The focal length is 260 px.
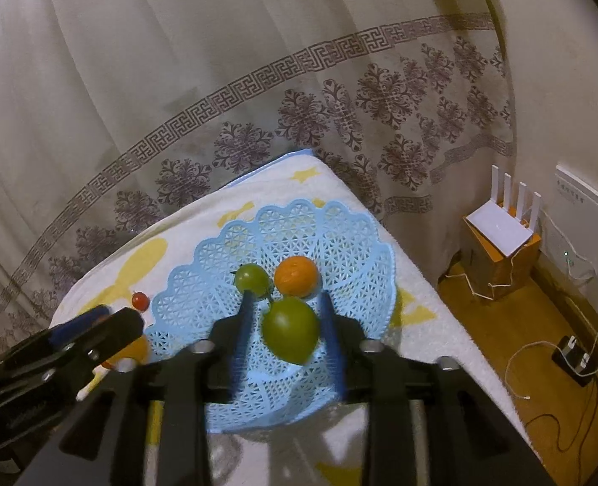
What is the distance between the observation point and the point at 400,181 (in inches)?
22.56

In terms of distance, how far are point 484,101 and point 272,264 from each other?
78.9 cm

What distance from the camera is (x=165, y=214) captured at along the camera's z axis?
0.576 m

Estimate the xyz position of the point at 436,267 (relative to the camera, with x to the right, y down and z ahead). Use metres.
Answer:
(0.489, 0.089, 0.825)

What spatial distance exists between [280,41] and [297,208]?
0.402m

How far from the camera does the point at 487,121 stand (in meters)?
0.586

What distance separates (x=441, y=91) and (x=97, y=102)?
852 mm

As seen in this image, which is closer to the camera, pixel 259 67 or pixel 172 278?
pixel 172 278

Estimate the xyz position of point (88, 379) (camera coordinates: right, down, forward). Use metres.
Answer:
(-0.097, 0.066, 0.078)

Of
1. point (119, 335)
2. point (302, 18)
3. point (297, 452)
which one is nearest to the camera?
point (119, 335)

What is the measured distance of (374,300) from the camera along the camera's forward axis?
0.557ft

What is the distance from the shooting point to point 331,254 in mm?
235

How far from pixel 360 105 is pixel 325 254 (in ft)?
1.315

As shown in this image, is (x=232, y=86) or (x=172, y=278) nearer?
(x=172, y=278)

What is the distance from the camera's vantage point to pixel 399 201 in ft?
1.996

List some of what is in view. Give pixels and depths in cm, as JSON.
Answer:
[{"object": "small green fruit", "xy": [251, 278], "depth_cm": 21.6}, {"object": "large green fruit", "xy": [290, 329], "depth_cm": 11.3}, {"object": "light blue lattice basket", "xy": [212, 269], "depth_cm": 26.5}, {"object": "small orange", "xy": [296, 276], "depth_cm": 21.6}, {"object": "red tomato", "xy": [140, 301], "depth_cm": 32.2}, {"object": "router", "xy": [506, 219], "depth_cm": 66.4}]

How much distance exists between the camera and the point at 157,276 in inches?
14.86

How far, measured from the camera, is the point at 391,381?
0.064 m
